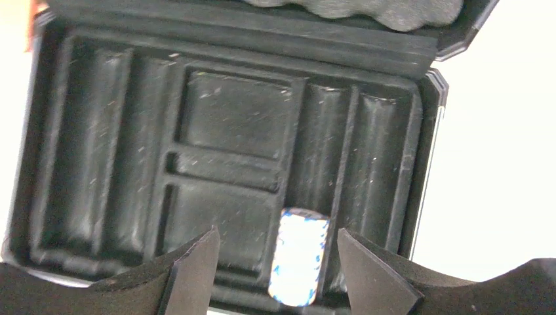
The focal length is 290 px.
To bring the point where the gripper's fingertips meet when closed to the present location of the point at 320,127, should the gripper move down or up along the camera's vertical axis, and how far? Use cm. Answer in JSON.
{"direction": "up", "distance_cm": 6.5}

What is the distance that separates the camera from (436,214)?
259mm

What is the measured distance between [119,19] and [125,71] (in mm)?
44

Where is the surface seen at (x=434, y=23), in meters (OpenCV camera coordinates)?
(0.107, -0.097, 0.199)

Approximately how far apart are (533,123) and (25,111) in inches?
16.88

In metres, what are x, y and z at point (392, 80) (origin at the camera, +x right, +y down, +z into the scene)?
(0.084, -0.062, 0.218)

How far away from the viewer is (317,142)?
24.9 cm

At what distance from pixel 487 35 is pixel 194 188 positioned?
0.298 meters

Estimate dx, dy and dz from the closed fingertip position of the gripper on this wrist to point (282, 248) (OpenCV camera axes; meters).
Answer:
(0.002, 0.033, 0.079)

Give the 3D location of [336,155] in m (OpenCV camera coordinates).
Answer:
(0.046, -0.005, 0.246)

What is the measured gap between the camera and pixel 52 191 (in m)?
0.238

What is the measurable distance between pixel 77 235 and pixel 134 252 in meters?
0.054

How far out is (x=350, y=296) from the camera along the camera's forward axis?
4.69 inches

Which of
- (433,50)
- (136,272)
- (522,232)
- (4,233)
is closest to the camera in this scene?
(136,272)

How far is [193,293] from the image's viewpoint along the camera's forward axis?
0.326 ft

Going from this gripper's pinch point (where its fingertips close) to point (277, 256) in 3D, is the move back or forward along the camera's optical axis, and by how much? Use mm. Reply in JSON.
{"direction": "forward", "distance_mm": 81}

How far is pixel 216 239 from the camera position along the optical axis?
0.137 meters

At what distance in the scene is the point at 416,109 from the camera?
0.222m

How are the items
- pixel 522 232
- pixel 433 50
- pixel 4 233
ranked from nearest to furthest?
pixel 433 50 → pixel 4 233 → pixel 522 232

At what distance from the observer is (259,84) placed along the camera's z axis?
0.836ft

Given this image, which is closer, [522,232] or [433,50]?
[433,50]

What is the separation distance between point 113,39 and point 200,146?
10.9cm

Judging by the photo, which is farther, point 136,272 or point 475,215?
point 475,215

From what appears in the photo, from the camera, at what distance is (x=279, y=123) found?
0.254 meters

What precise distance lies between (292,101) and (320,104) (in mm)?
27

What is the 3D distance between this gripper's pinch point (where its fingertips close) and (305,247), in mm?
80
